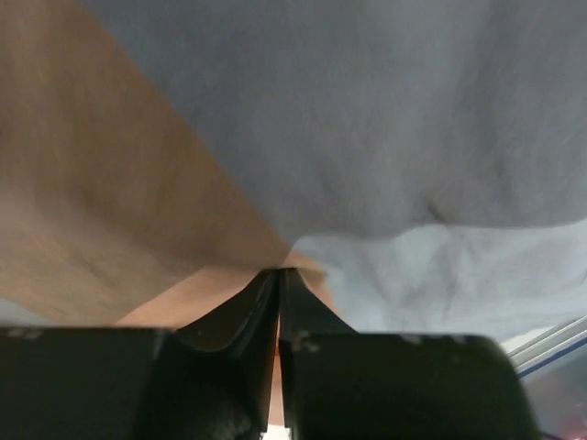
I'm trying to tell which is farther from the camera, point (503, 271) or point (226, 412).
point (503, 271)

depth of point (411, 161)
In centimetres, please. Leave out the unit.
13.1

Depth to point (555, 346), please. In centimetres, please. Leave out the unit.
27.3

how far between point (555, 346) and point (342, 194)
In centimetres, please. Leave out the unit.
25.3

Depth of point (60, 102) from the viewer? In centimetres, please. Leave out the unit.
9.5

Tell me the distance between the camera and point (342, 194). In centimetres, please. Leave out the unit.
13.3

Point (393, 131): more than 5cm from the lens or not? True or false?
true

Point (60, 102) and point (393, 131): distance? In centimetres, please. Leave out the unit.
10.0

